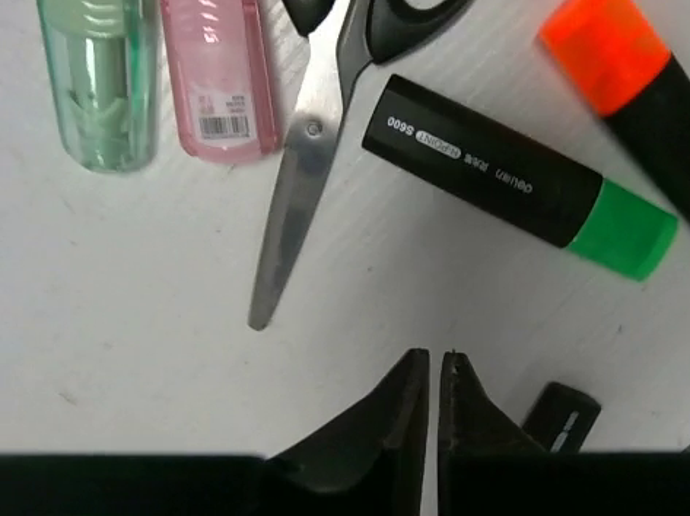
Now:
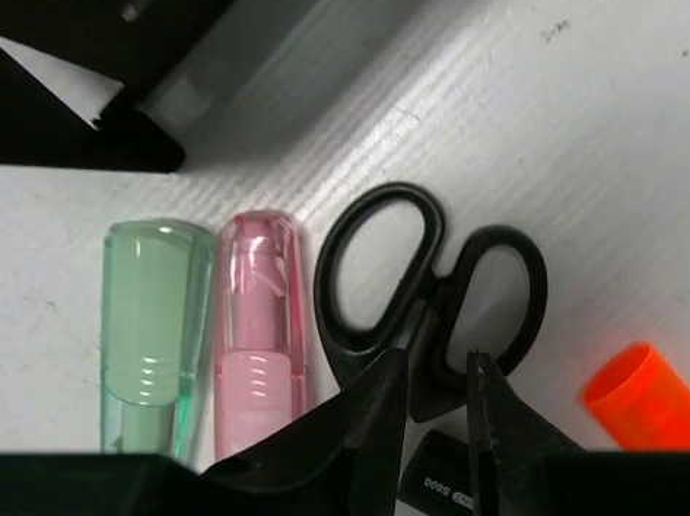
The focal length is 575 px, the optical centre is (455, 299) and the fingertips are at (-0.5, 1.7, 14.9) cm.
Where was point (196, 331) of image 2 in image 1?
out of view
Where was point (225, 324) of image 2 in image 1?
out of view
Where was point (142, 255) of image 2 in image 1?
out of view
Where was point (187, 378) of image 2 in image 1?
[133, 12]
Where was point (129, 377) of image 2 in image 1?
[69, 0]
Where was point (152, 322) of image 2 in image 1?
out of view
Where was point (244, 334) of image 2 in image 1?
out of view
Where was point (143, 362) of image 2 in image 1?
out of view
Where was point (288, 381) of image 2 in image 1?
[239, 6]
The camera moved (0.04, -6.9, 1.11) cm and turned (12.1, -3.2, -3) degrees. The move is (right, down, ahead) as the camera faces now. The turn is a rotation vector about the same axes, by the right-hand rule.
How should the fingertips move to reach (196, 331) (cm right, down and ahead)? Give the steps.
In image 1: out of view, so can't triangulate
Estimated depth ≈ 15.5 cm
Right of the camera = (x − centre x) × depth ÷ focal length = (196 − 455) × 15.5 ÷ 575 = -7.0 cm
Down from the camera = (y − centre y) × depth ÷ focal length = (331 − 299) × 15.5 ÷ 575 = 0.9 cm
Offset = (right, down, depth) − fingertips = (-7.0, 0.9, 15.5) − (-0.5, 1.7, 14.9) = (-6.5, -0.8, 0.6) cm
Between the fingers? no
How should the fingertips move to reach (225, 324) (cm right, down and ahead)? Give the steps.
In image 1: out of view, so can't triangulate
Estimated depth ≈ 15.5 cm
Right of the camera = (x − centre x) × depth ÷ focal length = (225 − 455) × 15.5 ÷ 575 = -6.2 cm
Down from the camera = (y − centre y) × depth ÷ focal length = (324 − 299) × 15.5 ÷ 575 = 0.7 cm
Offset = (right, down, depth) − fingertips = (-6.2, 0.7, 15.5) − (-0.5, 1.7, 14.9) = (-5.7, -1.0, 0.6) cm
Between the fingers? no
